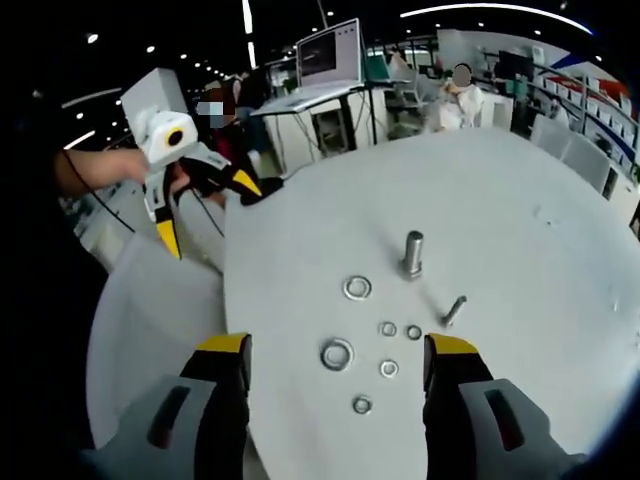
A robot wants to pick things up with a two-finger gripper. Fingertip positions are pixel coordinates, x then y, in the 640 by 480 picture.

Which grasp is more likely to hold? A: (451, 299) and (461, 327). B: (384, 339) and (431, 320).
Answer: A

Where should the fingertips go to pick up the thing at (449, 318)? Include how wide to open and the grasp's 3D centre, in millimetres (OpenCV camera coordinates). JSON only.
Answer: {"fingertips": [[453, 300], [461, 325]], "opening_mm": 29, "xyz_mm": [131, 69, 178]}

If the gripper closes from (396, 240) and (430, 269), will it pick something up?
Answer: Yes

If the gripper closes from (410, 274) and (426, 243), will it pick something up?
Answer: Yes

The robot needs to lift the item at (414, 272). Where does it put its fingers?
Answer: [[395, 252], [429, 258]]

